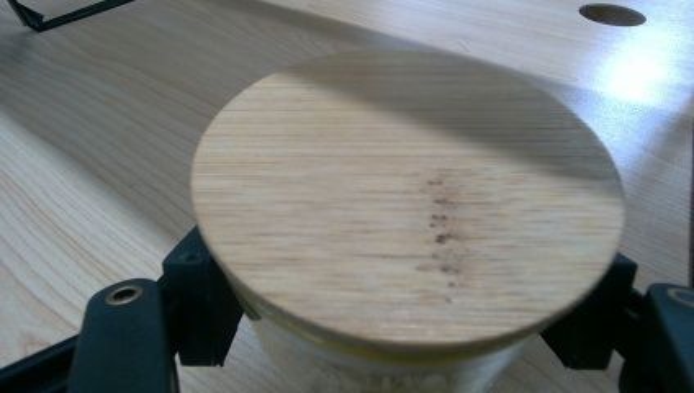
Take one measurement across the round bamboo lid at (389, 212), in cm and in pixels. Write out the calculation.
Actual span ≈ 5.1 cm
Edge pixels: (193, 163), (607, 268)
Span in the image = √((607 − 193)² + (268 − 163)²) = 427 px
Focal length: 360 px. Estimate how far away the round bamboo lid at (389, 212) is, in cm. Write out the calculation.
Depth = focal length × actual span ÷ span in the image = 360 × 5.1 ÷ 427 = 4.3 cm
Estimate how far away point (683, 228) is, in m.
0.15
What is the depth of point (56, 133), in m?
0.20
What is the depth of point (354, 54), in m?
0.07
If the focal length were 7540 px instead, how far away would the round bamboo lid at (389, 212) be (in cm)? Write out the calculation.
Depth = focal length × actual span ÷ span in the image = 7540 × 5.1 ÷ 427 = 90.1 cm
